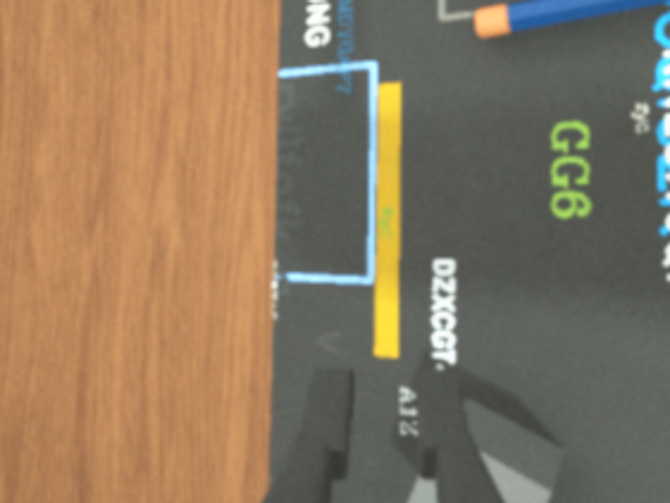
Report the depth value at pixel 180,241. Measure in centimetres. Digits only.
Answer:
116.1
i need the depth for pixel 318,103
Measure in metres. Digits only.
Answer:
0.254
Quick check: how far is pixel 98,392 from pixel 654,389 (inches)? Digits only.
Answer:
48.1
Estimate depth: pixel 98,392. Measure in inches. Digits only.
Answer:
49.5
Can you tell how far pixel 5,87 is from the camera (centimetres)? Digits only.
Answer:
137.7
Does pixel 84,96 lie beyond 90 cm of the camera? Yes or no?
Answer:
Yes.
